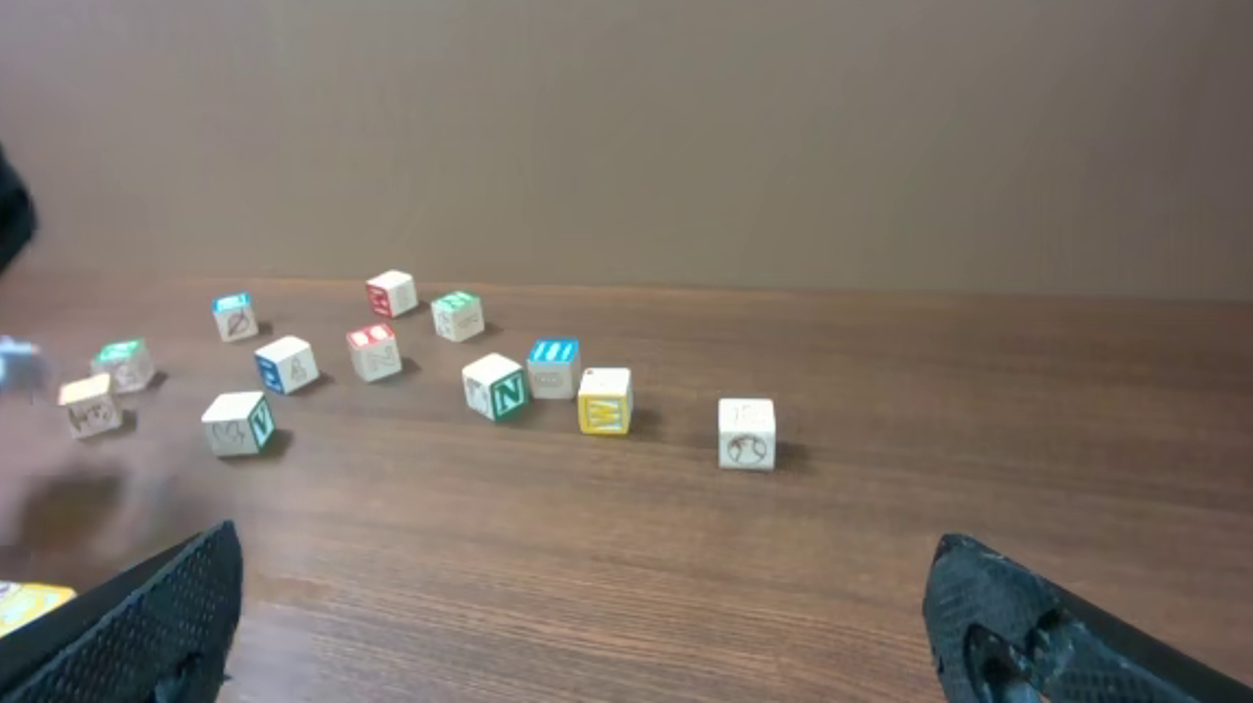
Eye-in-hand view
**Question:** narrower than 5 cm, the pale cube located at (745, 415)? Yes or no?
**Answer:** yes

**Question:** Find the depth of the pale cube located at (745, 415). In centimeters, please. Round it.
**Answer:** 40 cm

